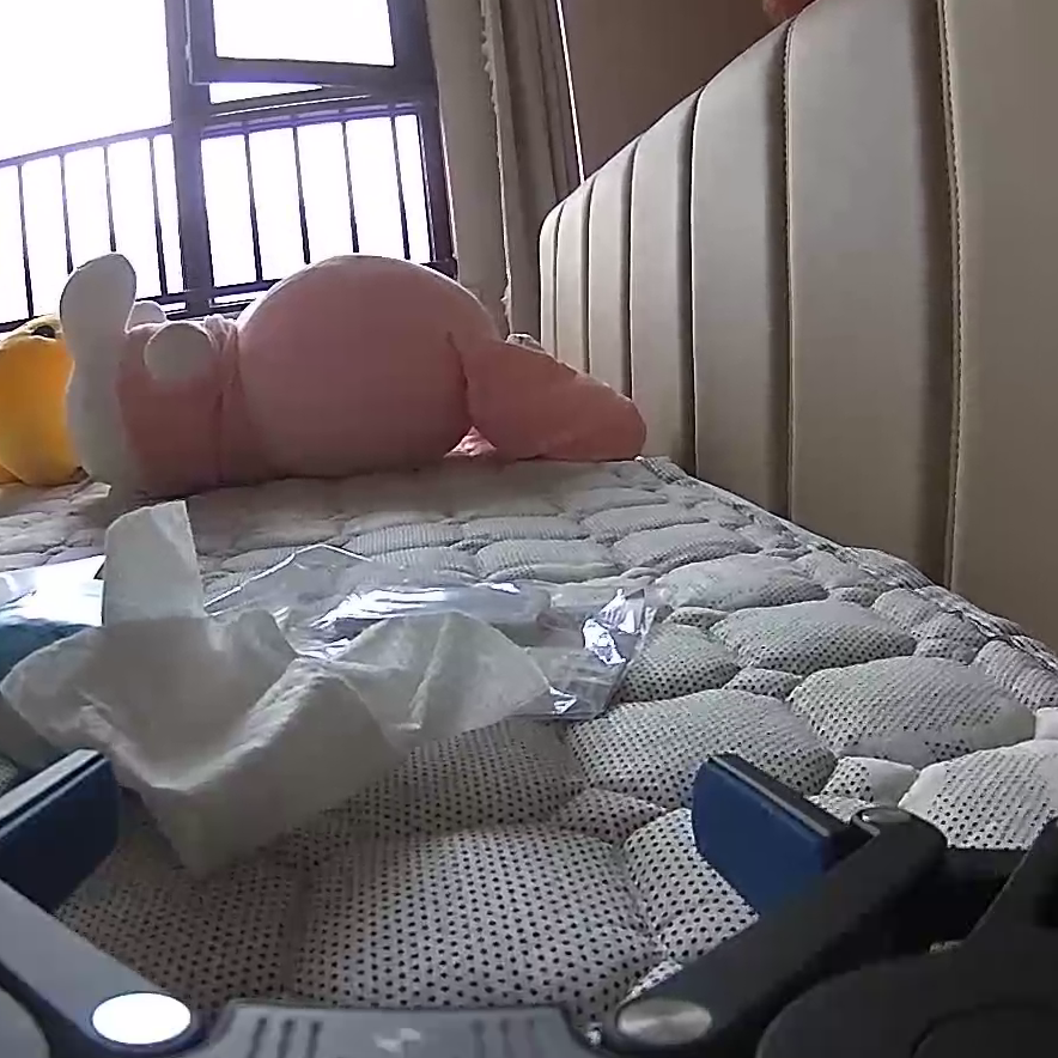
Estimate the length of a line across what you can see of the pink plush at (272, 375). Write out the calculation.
Actual size: about 46.4 cm
Edge pixels: (73, 375), (583, 375)
Apparent size = 583 - 73 = 510 px
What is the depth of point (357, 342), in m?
0.733
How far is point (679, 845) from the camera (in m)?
0.182
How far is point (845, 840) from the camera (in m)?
0.088
